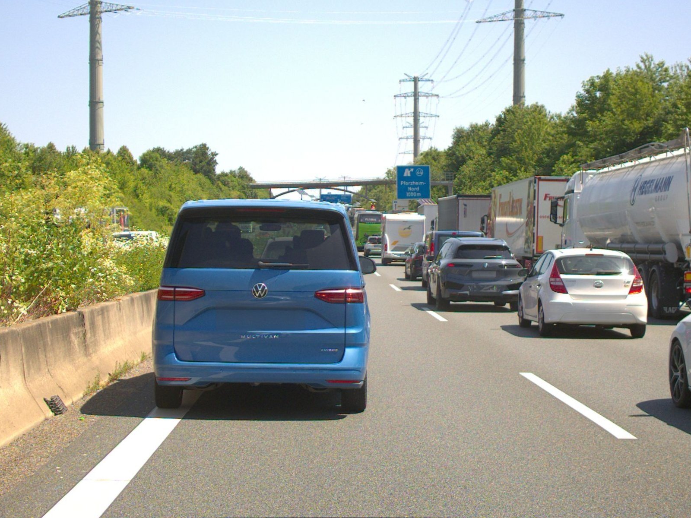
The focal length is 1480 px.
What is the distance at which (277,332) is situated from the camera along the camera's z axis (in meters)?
12.3

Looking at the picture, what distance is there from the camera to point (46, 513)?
8131 millimetres

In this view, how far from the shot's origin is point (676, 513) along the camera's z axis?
27.9ft

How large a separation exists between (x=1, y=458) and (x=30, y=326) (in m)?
2.68

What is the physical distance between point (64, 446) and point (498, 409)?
14.6 ft

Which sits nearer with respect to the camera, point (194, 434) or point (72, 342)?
point (194, 434)

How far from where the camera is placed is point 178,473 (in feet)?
31.2

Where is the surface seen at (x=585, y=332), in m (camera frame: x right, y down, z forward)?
(4.19, 1.27, 25.87)

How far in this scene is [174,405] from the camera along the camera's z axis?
1287cm

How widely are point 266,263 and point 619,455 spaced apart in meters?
3.43

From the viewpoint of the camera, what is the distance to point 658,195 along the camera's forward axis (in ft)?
107

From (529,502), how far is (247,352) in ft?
13.8

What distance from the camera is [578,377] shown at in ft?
55.8

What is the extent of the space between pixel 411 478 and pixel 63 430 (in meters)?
3.26

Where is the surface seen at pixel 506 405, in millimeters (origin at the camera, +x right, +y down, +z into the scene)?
(1521, 1376, 13999)

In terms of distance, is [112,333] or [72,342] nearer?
[72,342]

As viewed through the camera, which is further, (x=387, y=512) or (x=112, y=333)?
(x=112, y=333)

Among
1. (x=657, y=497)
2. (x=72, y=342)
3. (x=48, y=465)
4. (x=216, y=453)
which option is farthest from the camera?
(x=72, y=342)

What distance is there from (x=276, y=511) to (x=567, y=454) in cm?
316

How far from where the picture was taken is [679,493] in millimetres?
9247

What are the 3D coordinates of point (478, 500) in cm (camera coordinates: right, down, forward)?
(80, 144, 889)

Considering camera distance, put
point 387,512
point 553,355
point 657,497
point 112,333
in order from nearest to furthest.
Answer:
point 387,512
point 657,497
point 112,333
point 553,355

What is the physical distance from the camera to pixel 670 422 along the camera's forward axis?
42.1 feet
